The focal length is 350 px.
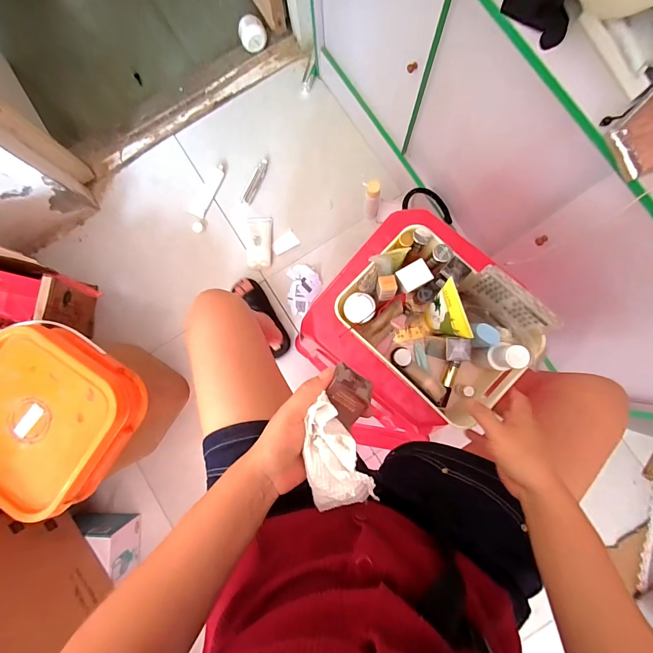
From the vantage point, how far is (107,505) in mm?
983

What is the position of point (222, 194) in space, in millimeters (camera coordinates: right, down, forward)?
(-322, -410, 1074)

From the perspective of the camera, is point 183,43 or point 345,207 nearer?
point 345,207

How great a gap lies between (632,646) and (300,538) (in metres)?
0.266

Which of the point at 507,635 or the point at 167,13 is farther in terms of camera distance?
the point at 167,13

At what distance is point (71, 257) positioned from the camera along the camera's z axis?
1.054m

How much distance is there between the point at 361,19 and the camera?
90.5 cm

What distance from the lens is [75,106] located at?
120.4 centimetres

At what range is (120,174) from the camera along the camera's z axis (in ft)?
3.573

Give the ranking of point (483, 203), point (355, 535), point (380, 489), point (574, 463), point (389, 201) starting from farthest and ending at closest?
1. point (389, 201)
2. point (483, 203)
3. point (574, 463)
4. point (380, 489)
5. point (355, 535)

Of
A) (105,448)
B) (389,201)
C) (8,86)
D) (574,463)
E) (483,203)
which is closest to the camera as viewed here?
(574,463)

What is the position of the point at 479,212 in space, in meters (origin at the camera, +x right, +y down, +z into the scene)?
(0.415, -0.309, 0.938)

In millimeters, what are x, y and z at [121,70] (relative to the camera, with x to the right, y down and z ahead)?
(-739, -922, 1248)

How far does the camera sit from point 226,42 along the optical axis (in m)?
1.308

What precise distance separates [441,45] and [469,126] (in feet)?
0.589

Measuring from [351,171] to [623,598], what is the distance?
3.452 feet

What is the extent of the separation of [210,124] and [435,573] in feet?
4.157

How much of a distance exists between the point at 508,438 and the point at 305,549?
233 millimetres

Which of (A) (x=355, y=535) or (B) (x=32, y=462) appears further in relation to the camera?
(B) (x=32, y=462)

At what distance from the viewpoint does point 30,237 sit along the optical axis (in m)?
1.014

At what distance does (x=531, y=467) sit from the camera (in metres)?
0.339

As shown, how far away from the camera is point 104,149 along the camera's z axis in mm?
1165

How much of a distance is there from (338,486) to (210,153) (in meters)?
1.098
